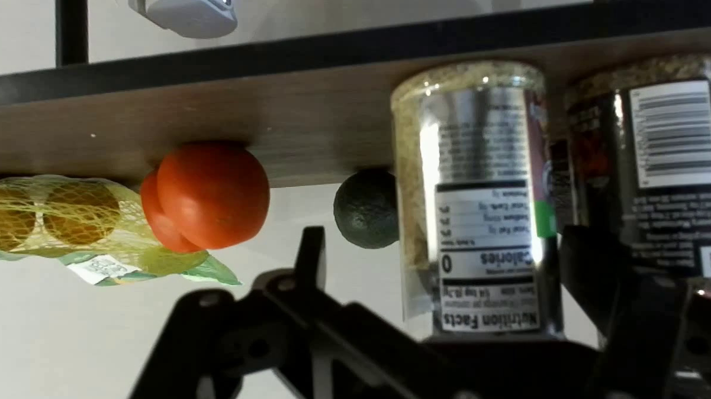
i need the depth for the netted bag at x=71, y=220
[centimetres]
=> 31.1 centimetres
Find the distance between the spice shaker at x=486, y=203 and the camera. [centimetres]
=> 13.0 centimetres
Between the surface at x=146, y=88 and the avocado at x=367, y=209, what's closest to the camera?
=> the surface at x=146, y=88
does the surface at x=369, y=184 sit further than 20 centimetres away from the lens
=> yes
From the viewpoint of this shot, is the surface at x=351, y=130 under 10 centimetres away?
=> no
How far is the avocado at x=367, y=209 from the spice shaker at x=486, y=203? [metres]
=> 0.209 metres
